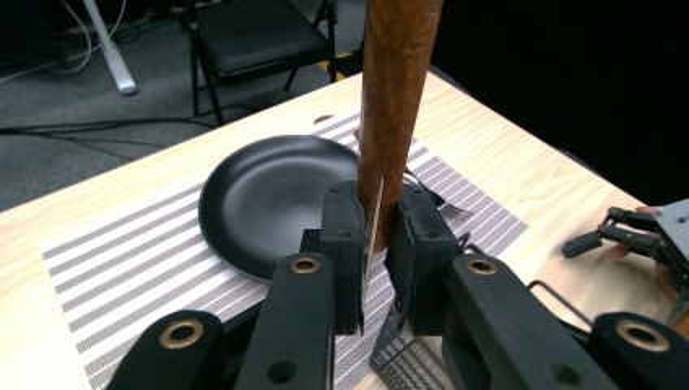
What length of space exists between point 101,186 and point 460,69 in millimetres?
742

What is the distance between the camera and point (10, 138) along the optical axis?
132.3 cm

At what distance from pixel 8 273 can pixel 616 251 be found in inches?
24.35

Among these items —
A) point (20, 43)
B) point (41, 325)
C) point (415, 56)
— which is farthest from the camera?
point (20, 43)

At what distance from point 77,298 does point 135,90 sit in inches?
60.12

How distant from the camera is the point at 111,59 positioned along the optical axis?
164.3cm

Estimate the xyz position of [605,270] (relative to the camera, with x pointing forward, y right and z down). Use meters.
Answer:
(0.394, 0.294, 0.085)

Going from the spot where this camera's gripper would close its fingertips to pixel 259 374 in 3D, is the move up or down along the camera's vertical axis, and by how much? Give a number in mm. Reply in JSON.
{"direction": "down", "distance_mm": 17}

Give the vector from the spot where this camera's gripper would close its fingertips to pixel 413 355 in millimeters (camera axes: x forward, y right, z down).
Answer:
(196, 51, 133)

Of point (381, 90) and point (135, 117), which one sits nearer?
point (381, 90)

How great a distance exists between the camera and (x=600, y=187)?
47.9 cm

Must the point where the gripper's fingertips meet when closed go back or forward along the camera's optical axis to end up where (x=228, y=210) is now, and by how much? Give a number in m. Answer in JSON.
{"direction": "forward", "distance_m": 0.277}

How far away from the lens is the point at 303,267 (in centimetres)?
7.2

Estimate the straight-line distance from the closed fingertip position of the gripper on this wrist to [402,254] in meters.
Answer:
0.03

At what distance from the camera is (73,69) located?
165.6cm

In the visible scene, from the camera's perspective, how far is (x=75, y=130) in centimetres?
138.3

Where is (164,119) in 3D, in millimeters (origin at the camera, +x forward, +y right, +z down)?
(1470, -752, -318)

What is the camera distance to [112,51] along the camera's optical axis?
65.88 inches

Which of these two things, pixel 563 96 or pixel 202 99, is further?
pixel 202 99

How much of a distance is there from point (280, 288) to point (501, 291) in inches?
1.59

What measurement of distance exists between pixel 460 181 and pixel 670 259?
8.63 inches

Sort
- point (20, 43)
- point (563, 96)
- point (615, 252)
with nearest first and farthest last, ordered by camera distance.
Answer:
1. point (615, 252)
2. point (563, 96)
3. point (20, 43)

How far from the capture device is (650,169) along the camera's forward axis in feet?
1.94

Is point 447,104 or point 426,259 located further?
point 447,104

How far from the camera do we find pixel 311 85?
5.511 feet

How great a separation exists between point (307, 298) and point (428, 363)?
0.29m

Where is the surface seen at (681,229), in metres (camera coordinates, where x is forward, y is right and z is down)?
(0.301, 0.289, 0.030)
